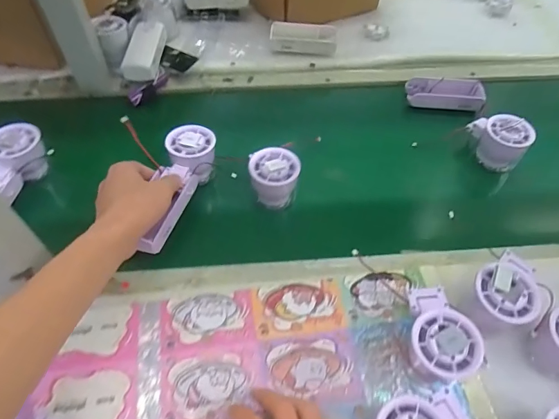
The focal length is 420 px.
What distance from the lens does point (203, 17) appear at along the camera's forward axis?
705 millimetres

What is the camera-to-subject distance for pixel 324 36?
0.674 metres

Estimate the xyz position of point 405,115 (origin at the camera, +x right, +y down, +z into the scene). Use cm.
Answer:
(18.4, -13.7, 60.7)

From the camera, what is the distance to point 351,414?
370 millimetres

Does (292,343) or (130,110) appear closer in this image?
(292,343)

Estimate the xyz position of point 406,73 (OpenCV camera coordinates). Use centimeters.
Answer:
(19.8, -21.2, 64.9)

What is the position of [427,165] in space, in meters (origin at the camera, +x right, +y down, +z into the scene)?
(0.207, -0.062, 0.584)

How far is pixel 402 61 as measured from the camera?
2.194ft

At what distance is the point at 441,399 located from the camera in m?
0.349

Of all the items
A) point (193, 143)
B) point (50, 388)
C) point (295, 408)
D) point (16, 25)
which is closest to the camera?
point (295, 408)

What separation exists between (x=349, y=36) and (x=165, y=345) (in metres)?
0.547

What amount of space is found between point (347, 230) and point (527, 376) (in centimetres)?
26.0

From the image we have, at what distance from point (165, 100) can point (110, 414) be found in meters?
0.423

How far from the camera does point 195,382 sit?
1.243 ft

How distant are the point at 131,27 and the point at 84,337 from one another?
1.531 feet

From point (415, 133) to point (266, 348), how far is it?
0.365m

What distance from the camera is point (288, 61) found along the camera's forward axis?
0.660 metres

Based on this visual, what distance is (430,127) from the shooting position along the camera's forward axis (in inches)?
23.23

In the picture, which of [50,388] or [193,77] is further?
[193,77]

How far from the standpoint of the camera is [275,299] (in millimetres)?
424

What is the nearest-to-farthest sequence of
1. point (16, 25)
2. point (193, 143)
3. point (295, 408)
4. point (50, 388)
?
point (295, 408)
point (50, 388)
point (193, 143)
point (16, 25)

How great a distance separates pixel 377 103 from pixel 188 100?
28.1cm
